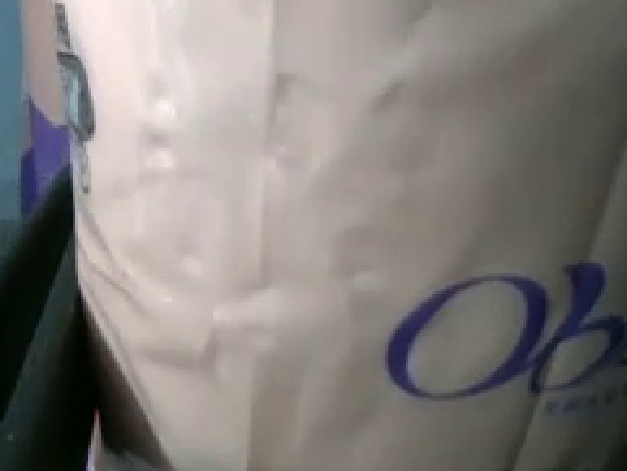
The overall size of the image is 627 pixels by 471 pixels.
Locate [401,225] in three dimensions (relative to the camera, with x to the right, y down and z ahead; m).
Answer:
(0.006, -0.001, 0.064)

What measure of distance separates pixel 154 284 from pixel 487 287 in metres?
0.029

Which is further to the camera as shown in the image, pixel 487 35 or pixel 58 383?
pixel 58 383

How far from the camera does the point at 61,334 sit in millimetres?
90

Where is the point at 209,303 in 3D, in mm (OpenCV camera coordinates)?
(-9, 6, 73)

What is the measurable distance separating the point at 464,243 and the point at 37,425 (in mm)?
45

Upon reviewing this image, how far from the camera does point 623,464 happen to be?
0.088 meters

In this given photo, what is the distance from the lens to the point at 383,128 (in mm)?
60

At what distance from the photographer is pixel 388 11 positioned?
0.056 metres

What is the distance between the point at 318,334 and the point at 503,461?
0.022 meters

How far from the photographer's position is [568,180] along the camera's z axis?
0.063 m

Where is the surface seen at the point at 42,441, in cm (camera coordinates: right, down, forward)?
(-2.6, 2.0, 8.3)

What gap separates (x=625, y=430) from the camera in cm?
8.4

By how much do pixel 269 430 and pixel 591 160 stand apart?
3.7cm

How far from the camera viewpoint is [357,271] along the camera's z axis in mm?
67

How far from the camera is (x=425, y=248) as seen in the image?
0.214 feet

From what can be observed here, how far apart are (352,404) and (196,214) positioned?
2.1cm

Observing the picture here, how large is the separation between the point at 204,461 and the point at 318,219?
0.031m

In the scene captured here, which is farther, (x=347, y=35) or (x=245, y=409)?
(x=245, y=409)

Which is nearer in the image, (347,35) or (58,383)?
(347,35)

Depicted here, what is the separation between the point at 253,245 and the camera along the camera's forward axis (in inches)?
2.70
